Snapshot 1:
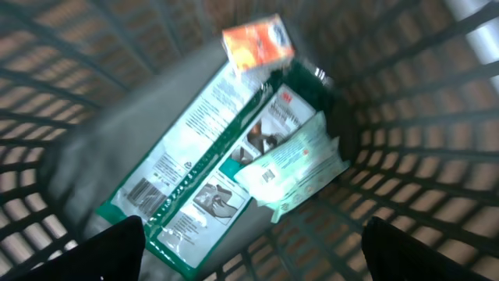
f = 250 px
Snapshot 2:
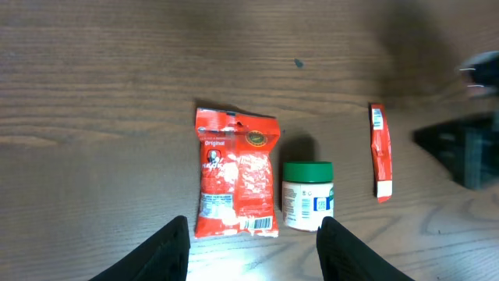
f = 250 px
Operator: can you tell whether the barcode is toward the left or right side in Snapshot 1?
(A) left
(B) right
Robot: (A)
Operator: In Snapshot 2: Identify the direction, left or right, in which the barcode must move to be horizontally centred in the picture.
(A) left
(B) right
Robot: (A)
